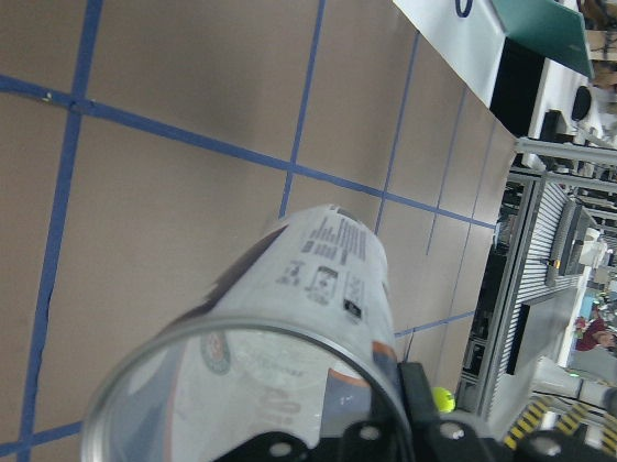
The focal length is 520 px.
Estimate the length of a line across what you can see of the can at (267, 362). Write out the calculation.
Physical span ≈ 7.8 cm
Endpoints: (119, 366), (396, 360)
Apparent span = √((396 - 119)² + (366 - 360)²) = 277 px
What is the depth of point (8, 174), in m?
0.312
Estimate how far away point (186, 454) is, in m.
0.179
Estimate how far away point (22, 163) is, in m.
0.317
